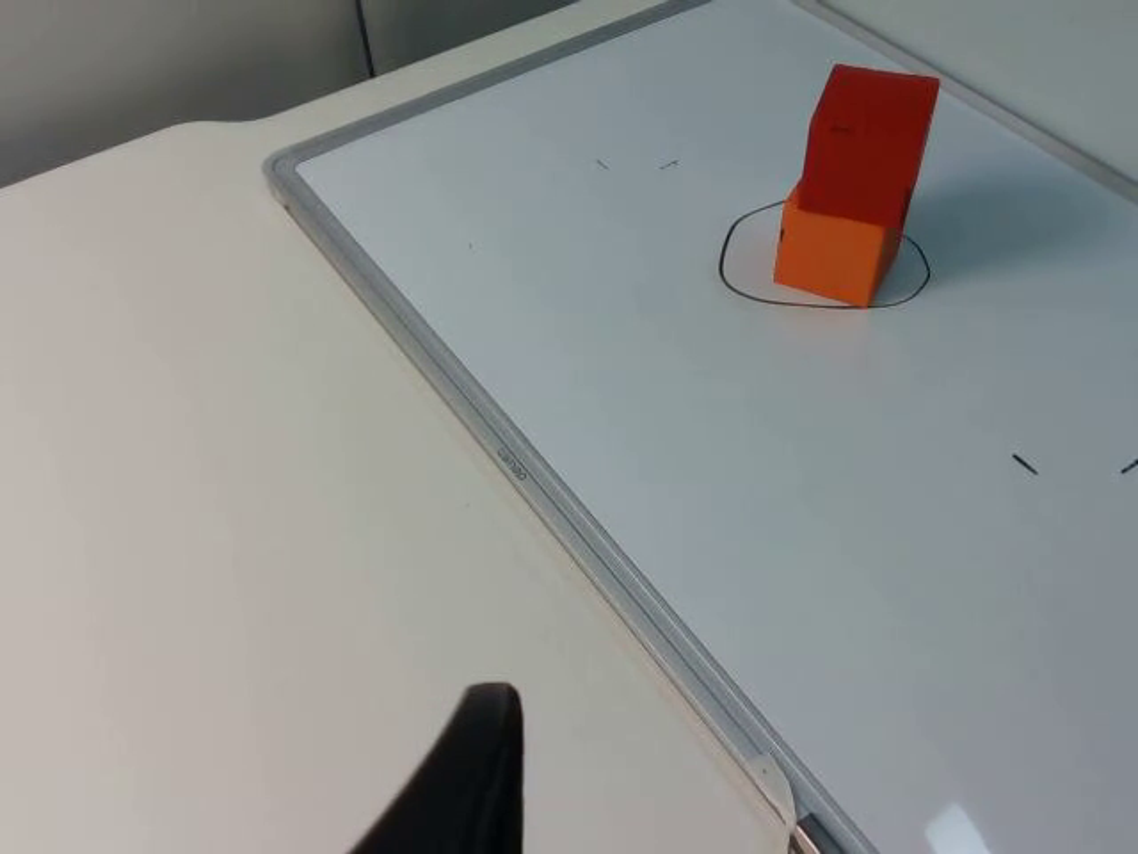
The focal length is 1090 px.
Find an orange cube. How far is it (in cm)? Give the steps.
Pixel: (831, 257)
Edge pixels: (781, 232), (884, 276)
Size in pixels = sqrt((884 - 781)^2 + (276 - 232)^2) = 112 px
Actual size ≈ 5.5 cm
Distance = focal length * actual size / size in pixels = 1090 * 5.5 / 112 = 53.5 cm
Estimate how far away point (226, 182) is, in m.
0.659
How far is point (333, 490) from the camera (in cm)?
49.9
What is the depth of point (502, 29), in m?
0.831
